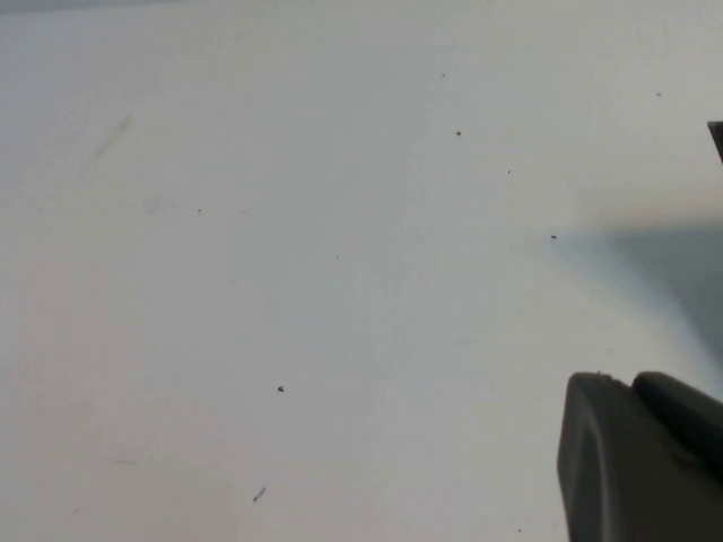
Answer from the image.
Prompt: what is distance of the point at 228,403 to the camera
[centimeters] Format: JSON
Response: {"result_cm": 28.3}

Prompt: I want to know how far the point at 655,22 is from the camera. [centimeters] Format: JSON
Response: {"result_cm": 45.2}

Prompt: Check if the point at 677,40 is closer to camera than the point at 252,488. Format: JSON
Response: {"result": false}

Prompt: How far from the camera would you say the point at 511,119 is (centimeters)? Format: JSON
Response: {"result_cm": 39.2}

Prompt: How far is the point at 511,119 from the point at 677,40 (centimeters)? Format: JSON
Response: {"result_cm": 13.4}

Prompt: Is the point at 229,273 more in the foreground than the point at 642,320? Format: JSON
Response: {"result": false}

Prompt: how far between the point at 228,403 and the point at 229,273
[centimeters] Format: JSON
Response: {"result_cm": 7.4}

